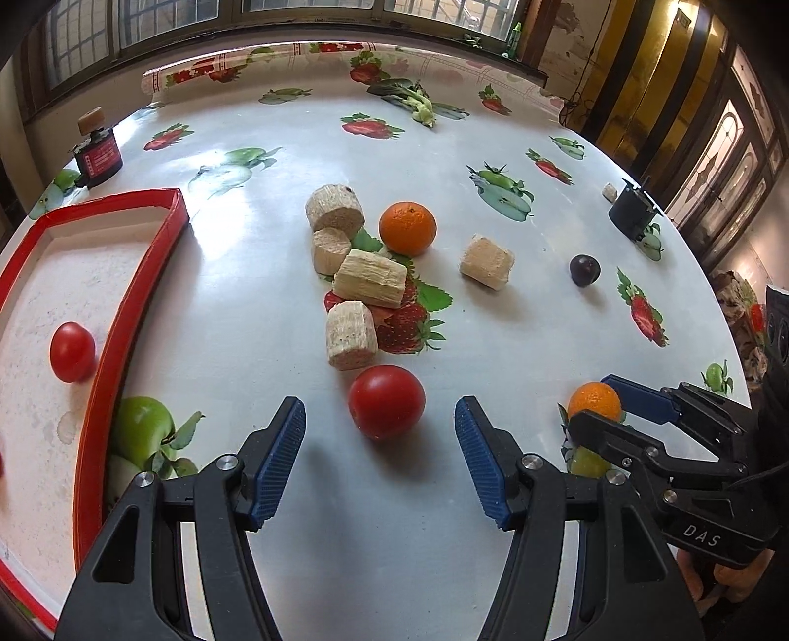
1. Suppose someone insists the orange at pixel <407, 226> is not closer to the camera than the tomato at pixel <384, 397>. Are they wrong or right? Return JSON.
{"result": "right"}
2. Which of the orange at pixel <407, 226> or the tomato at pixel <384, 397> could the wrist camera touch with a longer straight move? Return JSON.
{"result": "the orange"}
